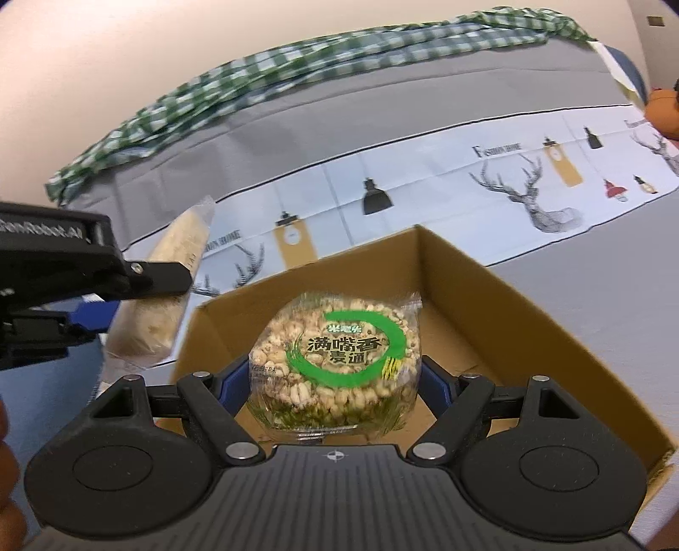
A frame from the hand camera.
The distance from the camera to the cardboard box near [487, 292] is 23.2 cm.
The spot at [124, 142] appears at a camera distance of 47.5 cm.
In this image, the depth of the spot at [491, 260] is roughly 49.3 cm.
